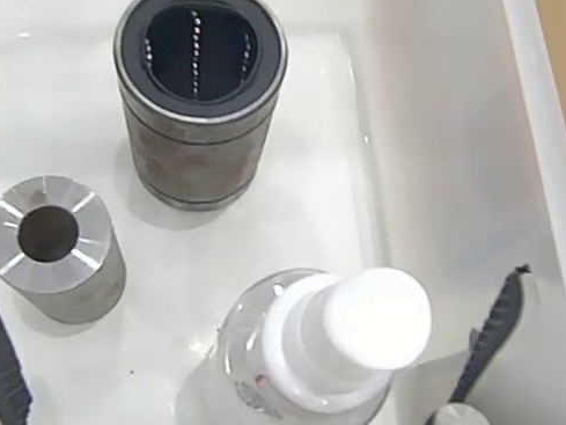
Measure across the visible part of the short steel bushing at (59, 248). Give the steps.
Physical span ≈ 3.7 cm
Endpoints: (20, 295), (101, 199)
Span in the image = sqrt((101 - 20)^2 + (295 - 199)^2) = 126 px
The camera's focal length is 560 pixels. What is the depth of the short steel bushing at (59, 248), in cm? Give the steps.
Distance = focal length * physical span / span in the image = 560 * 3.7 / 126 = 16.4 cm
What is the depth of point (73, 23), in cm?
23.2
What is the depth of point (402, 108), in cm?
21.8
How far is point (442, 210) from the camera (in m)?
0.187
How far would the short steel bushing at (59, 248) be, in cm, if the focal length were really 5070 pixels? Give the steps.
Distance = focal length * physical span / span in the image = 5070 * 3.7 / 126 = 148.9 cm
